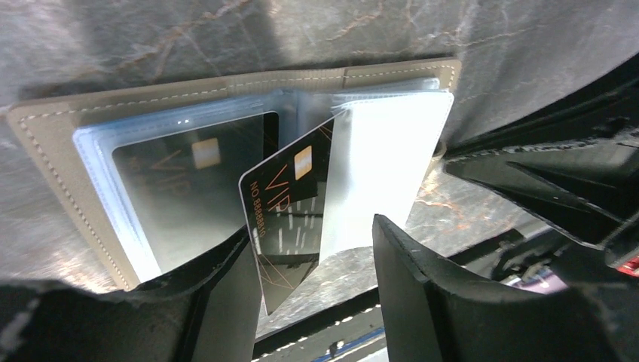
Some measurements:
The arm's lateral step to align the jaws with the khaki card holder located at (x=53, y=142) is 8 centimetres left.
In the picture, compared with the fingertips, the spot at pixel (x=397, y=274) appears lower.
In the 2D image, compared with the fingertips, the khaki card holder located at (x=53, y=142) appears higher.
